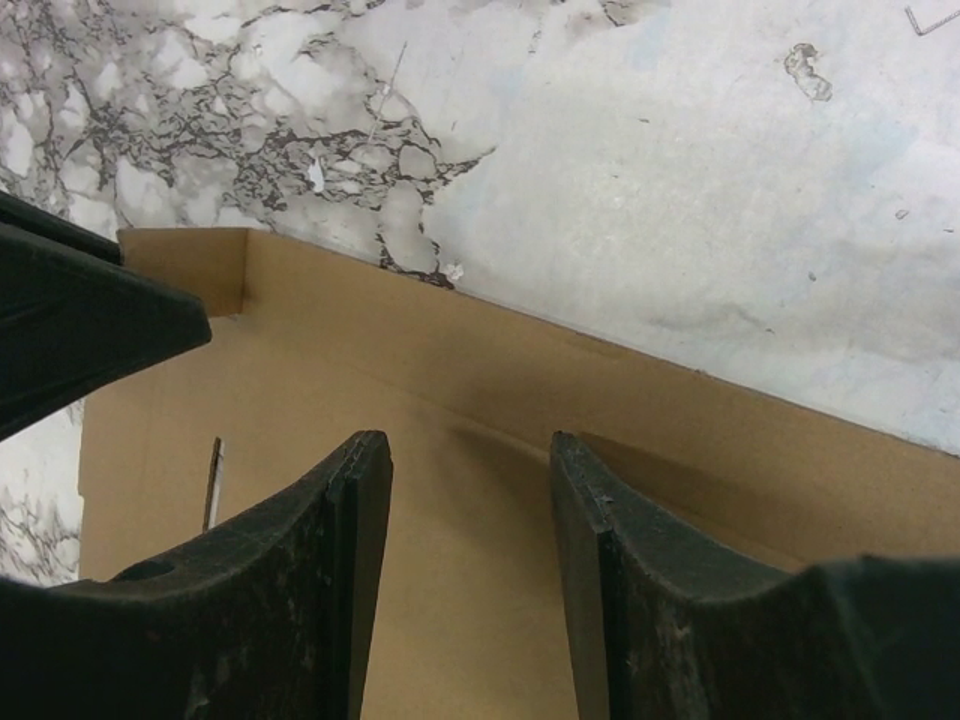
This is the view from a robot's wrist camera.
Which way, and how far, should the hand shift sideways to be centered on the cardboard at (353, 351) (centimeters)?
left by 3.3 cm
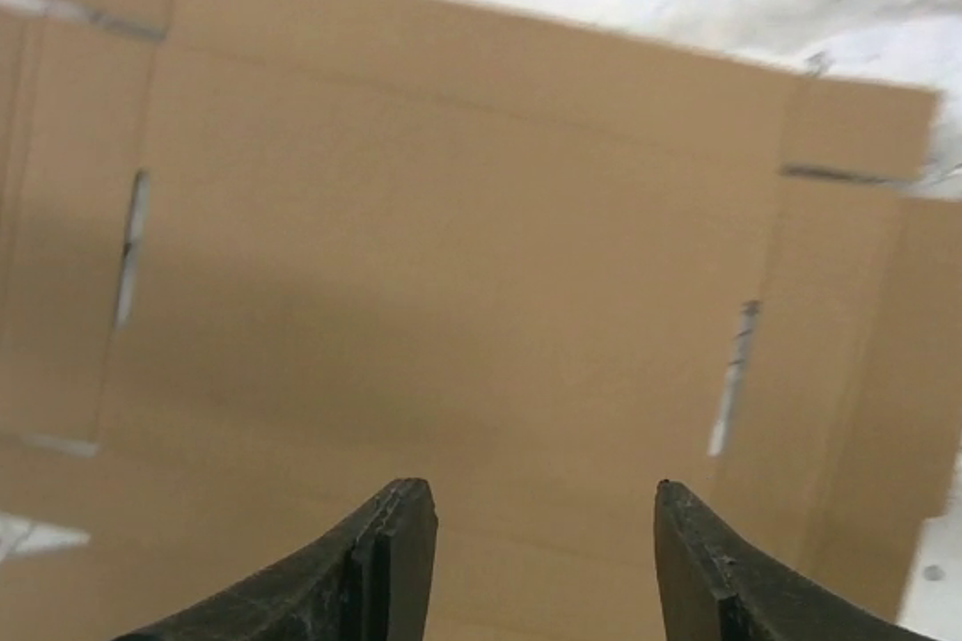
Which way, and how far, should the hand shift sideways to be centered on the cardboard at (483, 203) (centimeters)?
left by 2.2 cm
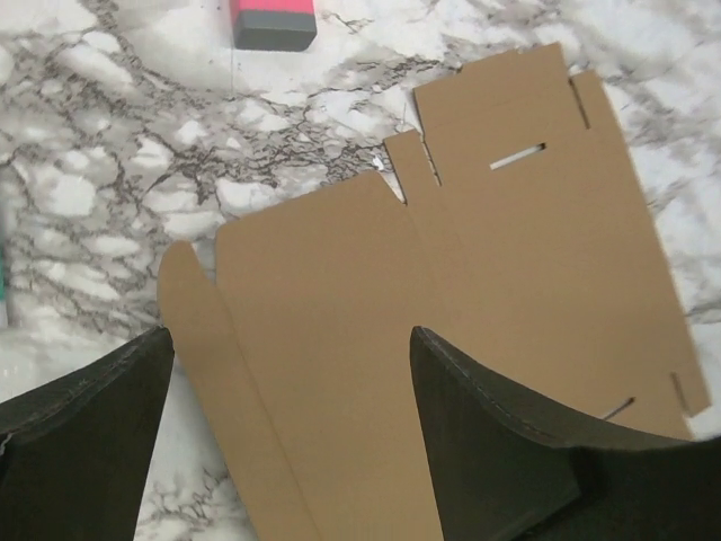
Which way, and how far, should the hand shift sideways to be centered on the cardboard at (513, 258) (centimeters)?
right by 14.3 cm
